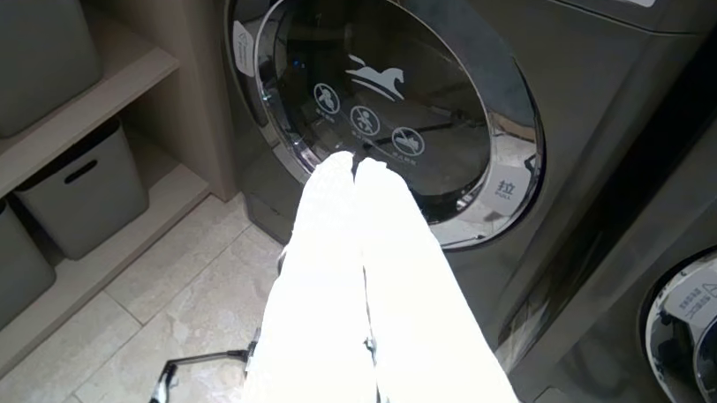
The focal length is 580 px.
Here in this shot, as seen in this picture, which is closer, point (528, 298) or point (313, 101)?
point (313, 101)

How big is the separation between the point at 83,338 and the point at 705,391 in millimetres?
1160

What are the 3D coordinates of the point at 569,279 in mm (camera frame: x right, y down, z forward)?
(331, 124, 955)

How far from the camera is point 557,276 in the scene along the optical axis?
982mm

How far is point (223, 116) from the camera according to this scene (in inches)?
47.66

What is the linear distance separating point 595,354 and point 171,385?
82.0 cm

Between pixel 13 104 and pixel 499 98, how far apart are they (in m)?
0.770

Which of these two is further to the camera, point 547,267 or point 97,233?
point 97,233

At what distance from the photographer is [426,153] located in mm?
874

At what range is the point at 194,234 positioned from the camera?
4.662 feet

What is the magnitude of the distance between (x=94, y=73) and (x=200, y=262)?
1.727ft

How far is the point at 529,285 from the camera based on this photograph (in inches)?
38.86

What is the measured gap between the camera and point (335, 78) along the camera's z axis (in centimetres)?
87.9

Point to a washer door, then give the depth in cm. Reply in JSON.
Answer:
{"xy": [388, 103], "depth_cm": 84.6}

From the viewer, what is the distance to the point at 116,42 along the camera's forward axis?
1.131 m

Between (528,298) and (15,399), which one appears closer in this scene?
(528,298)

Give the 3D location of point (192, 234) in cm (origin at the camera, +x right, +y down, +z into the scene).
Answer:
(-42.0, 8.0, 142.1)

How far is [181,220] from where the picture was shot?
1444 mm
